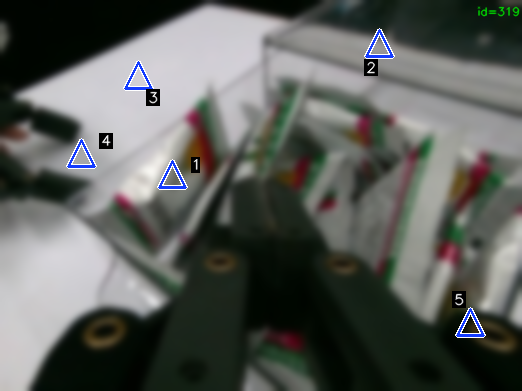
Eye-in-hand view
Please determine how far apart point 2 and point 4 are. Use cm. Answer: 29.4 cm
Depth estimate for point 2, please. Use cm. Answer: 33.4 cm
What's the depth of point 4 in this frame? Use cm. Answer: 31.6 cm
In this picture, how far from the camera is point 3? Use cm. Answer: 41.4 cm
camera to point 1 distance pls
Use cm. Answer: 15.3 cm
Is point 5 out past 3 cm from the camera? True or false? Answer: True
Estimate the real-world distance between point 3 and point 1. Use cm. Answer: 31.4 cm
